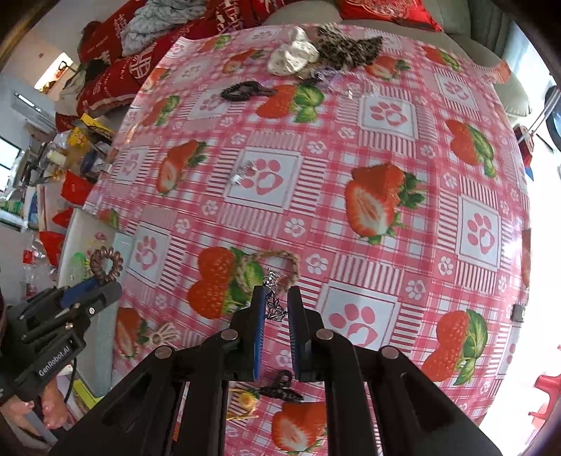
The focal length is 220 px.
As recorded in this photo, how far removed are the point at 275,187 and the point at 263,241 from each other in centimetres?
5.8

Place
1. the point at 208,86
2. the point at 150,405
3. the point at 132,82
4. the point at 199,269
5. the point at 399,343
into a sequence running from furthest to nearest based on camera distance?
the point at 132,82
the point at 208,86
the point at 199,269
the point at 399,343
the point at 150,405

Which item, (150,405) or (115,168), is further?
(115,168)

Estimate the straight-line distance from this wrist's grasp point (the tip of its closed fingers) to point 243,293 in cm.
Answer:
8.3

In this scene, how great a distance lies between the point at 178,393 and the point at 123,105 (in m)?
2.018

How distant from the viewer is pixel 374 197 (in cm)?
19.2

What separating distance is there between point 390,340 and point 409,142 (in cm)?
21.1

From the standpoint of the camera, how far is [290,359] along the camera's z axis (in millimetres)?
180

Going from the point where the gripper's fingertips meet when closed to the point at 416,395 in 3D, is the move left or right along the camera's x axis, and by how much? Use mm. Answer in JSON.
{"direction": "right", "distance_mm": 46}

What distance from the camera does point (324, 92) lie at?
23.6 centimetres

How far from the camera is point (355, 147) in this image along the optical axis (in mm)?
209

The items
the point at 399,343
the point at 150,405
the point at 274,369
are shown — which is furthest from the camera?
the point at 274,369

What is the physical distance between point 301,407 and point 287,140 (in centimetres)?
28.7

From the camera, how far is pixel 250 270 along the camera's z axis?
0.208m

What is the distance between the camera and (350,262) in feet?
0.610

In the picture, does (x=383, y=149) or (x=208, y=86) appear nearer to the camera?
(x=383, y=149)

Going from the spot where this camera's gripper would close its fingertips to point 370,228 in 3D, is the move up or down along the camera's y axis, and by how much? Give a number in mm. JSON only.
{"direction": "up", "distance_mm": 47}

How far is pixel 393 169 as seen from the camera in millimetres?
193

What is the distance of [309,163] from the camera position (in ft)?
0.712

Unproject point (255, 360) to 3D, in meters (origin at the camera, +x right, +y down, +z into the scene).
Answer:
(-0.007, 0.043, 0.068)

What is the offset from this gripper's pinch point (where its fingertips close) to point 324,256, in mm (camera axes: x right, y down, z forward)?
(44, -21, 65)

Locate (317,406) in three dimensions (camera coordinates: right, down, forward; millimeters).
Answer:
(42, 162, 160)

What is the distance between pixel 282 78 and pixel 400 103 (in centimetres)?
17.5

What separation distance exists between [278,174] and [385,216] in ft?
0.385

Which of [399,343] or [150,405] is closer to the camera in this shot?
[150,405]

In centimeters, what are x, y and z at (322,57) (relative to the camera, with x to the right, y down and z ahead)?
(7.2, -27.8, 23.6)

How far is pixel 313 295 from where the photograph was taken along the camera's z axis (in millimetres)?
189
